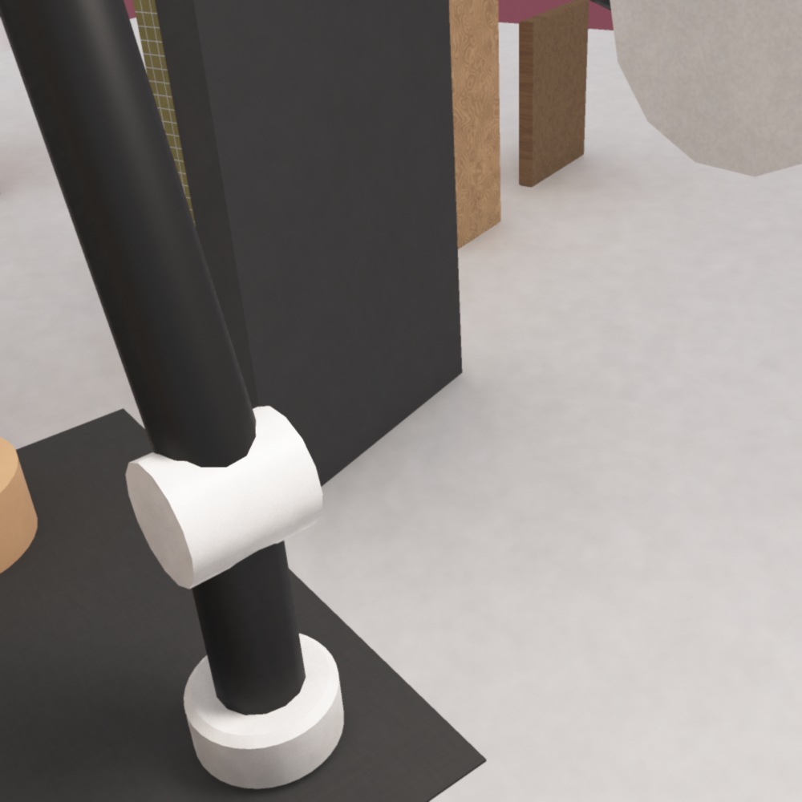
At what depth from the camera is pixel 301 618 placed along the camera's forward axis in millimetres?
552

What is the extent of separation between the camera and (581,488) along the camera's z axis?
1693mm

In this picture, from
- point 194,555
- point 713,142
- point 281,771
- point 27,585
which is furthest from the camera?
point 27,585

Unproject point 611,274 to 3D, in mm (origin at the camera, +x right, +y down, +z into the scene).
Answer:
(507, -304, 2406)

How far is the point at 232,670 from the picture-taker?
438mm

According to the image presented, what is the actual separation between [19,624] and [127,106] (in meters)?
0.333

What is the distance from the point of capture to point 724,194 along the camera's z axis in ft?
9.217

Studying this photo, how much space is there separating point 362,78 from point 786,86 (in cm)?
145.2

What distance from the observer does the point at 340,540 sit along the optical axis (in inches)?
63.58

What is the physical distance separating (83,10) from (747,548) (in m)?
1.403

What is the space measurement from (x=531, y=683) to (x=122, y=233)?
1.102 metres

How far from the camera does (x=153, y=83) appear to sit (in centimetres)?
230.6

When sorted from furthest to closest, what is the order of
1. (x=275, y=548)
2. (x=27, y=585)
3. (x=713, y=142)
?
(x=27, y=585) > (x=275, y=548) > (x=713, y=142)

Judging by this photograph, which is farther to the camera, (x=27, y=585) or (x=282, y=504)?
(x=27, y=585)

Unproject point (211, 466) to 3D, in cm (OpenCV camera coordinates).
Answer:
(-7.4, 2.5, 38.7)

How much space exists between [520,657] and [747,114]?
4.186 feet

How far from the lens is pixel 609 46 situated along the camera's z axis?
441.6 cm

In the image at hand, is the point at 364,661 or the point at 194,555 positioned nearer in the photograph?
the point at 194,555

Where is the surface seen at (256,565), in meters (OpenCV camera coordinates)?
(-0.059, 0.068, 0.410)

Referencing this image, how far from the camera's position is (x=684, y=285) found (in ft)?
7.653

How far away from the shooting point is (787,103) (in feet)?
0.529

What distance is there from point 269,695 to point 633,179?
273.9 centimetres
